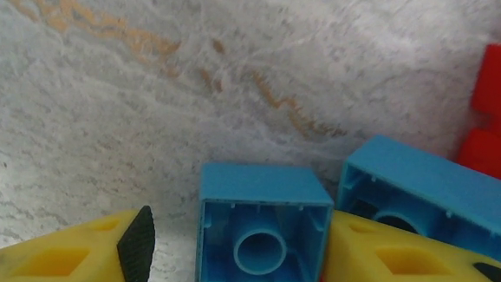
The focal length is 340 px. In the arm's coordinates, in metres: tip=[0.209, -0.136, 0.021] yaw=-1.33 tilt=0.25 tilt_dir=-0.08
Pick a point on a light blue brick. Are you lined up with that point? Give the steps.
Light blue brick: at (263, 196)
Going straight down, the gripper lands at: (232, 229)
Gap right in the image ~ 0.006 m
Gap up in the image ~ 0.015 m
Image right, in the arm's axes = (cos(yaw), sin(yaw)) = (cos(-1.33), sin(-1.33)) = (0.238, -0.971)
Image up, in the arm's axes = (-sin(yaw), cos(yaw)) = (0.971, 0.238)
Move = gap right * image right + gap up * image up = 0.006 * (0.238, -0.971) + 0.015 * (0.971, 0.238) = (0.016, -0.002) m
Target = tip + move = (0.209, -0.136) + (0.016, -0.002) = (0.225, -0.138) m
Distance to move = sqrt(0.016**2 + (-0.002)**2) = 0.016 m
Lined up (within 0.02 m)? 0.016 < 0.02, so yes
